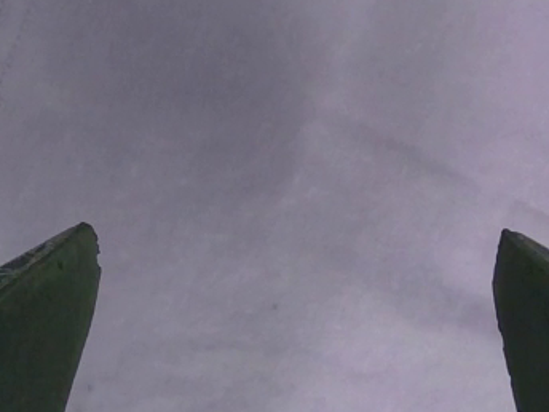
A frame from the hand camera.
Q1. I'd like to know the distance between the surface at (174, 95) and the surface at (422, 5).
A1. 3.1 inches.

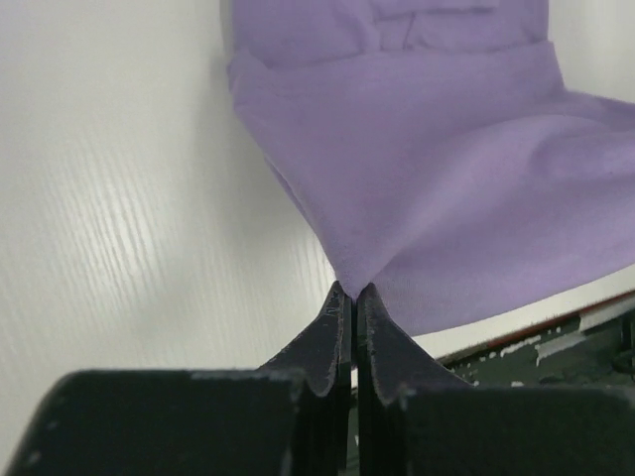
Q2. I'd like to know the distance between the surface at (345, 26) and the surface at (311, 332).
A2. 9.0 inches.

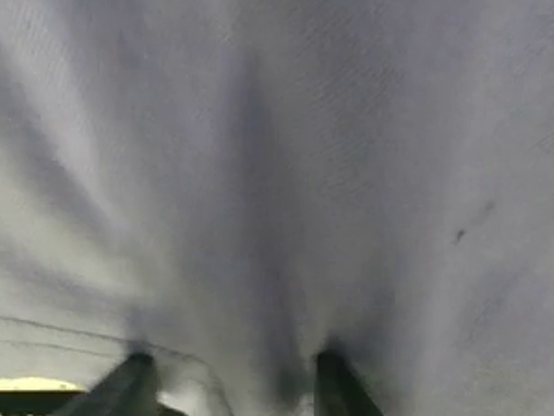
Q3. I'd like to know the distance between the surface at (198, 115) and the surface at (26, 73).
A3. 0.9 inches.

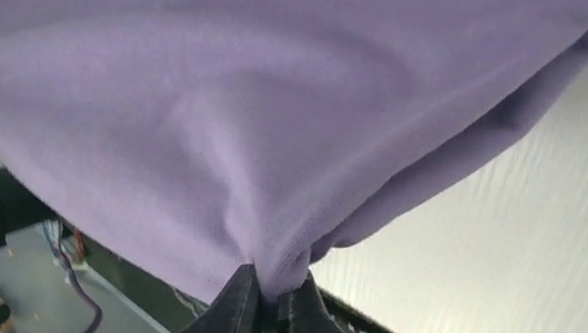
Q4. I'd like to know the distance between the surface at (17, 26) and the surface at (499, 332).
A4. 10.0 inches.

